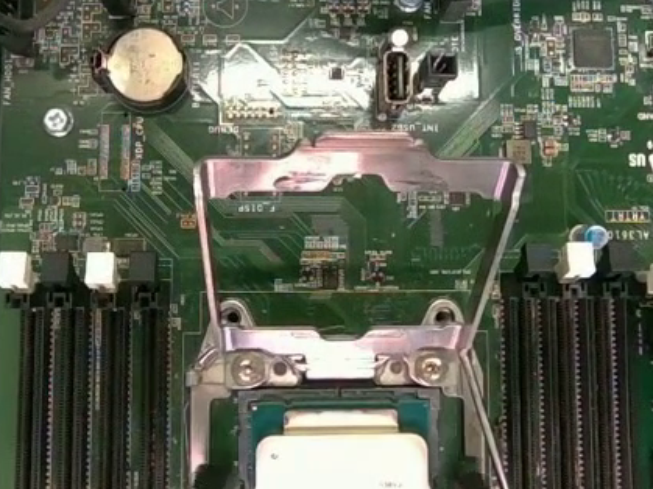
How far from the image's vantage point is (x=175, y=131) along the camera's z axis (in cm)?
16.3

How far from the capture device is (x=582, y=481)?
6.35 inches

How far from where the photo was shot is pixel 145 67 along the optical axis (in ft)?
0.519

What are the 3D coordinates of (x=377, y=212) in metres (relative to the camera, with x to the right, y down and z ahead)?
(0.014, -0.009, 0.166)

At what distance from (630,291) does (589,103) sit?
0.053m

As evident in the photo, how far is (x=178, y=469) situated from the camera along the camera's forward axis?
15.6cm

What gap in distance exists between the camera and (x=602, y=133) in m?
0.172

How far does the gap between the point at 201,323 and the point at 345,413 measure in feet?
0.141

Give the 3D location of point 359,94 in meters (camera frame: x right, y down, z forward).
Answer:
(0.009, -0.041, 0.168)

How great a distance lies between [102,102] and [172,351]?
2.71 inches

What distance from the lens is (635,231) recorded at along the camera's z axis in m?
0.171

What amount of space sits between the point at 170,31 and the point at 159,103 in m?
0.019

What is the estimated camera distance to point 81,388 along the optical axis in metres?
0.154

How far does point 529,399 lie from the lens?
6.39 inches

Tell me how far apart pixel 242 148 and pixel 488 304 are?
0.077 m

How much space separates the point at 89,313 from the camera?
0.154m

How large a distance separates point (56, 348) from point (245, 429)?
0.052m

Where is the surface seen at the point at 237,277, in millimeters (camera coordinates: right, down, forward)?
(-23, 9, 162)
